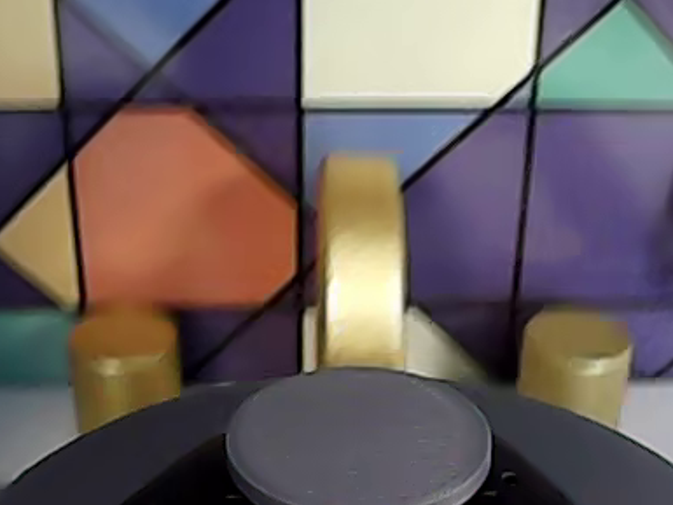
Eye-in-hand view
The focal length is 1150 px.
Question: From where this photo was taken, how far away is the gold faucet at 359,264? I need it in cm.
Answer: Close to 23.0 centimeters.

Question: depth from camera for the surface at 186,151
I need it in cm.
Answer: About 30.0 centimeters from the camera.

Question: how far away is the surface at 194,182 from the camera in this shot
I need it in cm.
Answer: Roughly 30.4 centimeters.

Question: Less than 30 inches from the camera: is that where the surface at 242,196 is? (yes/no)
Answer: Yes.

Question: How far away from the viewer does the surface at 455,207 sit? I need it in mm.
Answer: The depth is 308 millimeters.

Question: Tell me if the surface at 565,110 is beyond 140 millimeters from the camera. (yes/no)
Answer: Yes.

